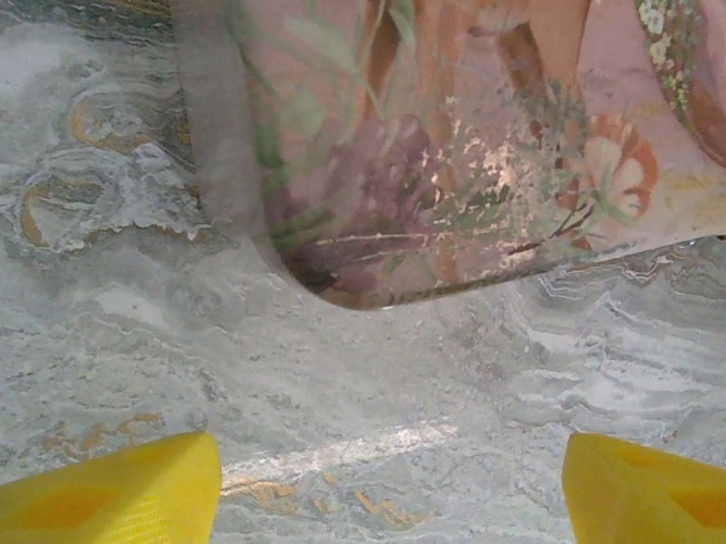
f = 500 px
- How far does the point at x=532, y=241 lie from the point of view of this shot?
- 2.9 inches
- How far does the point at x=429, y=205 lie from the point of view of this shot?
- 2.5 inches
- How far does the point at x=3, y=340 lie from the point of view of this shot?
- 4.8 inches
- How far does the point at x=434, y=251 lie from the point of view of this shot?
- 2.6 inches
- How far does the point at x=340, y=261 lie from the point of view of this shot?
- 2.4 inches
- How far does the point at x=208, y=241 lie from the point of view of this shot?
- 5.4 inches
